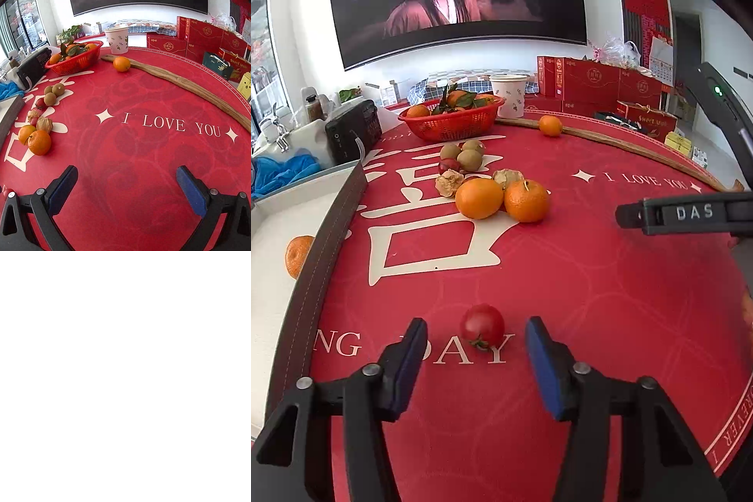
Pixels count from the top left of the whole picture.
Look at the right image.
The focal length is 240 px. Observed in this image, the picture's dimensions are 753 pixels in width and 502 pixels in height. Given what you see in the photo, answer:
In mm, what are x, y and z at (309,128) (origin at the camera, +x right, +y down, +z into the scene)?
(-263, -182, 218)

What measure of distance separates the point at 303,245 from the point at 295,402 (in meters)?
0.134

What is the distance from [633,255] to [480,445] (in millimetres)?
161

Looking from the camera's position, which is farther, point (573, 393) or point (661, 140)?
point (661, 140)

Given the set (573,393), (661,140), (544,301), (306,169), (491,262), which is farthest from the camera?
(661,140)

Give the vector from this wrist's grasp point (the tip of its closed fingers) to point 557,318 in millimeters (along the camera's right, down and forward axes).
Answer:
(48, -3, 3)

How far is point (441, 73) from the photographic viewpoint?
130.7 centimetres

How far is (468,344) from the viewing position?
121 millimetres

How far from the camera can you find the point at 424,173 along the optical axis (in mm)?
254

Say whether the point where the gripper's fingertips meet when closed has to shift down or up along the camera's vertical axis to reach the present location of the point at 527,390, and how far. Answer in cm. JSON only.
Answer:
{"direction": "down", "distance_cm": 2.7}

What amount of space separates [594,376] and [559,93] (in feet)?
5.058

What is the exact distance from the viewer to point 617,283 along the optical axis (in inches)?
5.76

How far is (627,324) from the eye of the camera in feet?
0.413

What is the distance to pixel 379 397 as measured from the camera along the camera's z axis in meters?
0.058

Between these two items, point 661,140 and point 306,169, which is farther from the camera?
point 661,140

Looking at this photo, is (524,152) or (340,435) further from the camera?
(524,152)

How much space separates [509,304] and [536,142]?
25.5cm

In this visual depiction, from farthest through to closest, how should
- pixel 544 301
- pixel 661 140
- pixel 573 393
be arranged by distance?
pixel 661 140, pixel 544 301, pixel 573 393

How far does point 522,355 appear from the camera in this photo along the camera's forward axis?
0.383 ft

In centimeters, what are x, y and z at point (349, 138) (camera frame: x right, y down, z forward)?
(-20.9, -16.5, 25.8)

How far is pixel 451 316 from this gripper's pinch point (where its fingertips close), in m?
0.016

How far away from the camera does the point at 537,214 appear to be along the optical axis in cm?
17.4

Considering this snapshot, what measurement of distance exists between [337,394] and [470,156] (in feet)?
0.770

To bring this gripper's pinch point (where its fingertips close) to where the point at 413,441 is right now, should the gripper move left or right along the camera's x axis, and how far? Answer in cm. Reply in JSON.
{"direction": "left", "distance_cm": 2.6}

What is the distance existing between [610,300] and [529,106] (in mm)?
1385

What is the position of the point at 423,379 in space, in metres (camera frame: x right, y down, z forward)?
(-0.040, 0.067, 0.106)

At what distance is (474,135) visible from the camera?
1.057 feet
